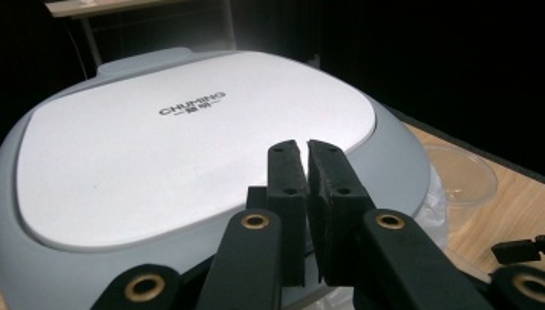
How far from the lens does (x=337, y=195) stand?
0.075 meters

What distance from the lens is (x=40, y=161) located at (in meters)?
0.144

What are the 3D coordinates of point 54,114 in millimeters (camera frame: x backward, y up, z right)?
(-177, 22, -118)

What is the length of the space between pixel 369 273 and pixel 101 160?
0.121 meters

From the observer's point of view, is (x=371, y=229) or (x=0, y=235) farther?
(x=0, y=235)

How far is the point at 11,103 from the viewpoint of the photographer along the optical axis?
165.9 cm

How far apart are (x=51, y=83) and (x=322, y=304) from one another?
2.013 metres

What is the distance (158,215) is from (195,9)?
1.893 metres

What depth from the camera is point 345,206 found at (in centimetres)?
7.5

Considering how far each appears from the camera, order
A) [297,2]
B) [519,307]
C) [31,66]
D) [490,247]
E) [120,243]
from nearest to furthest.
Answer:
[519,307] → [120,243] → [490,247] → [31,66] → [297,2]

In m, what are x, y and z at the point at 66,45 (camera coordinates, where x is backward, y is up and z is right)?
(-1.637, 0.548, -1.031)

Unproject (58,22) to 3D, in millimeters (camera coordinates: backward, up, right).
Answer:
(-1580, 641, -1034)

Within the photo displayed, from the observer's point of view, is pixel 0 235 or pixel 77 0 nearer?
pixel 0 235

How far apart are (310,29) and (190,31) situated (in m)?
1.035

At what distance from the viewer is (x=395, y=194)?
128 millimetres

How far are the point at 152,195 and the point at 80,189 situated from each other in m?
0.030

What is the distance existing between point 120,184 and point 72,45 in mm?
1873

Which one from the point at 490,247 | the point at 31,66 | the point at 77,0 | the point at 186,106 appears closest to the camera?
the point at 186,106

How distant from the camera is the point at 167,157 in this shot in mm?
143

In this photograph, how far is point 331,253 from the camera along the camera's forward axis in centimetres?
7.9

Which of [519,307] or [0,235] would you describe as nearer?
[519,307]

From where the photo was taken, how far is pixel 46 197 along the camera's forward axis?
0.415 ft

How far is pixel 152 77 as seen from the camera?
211 mm
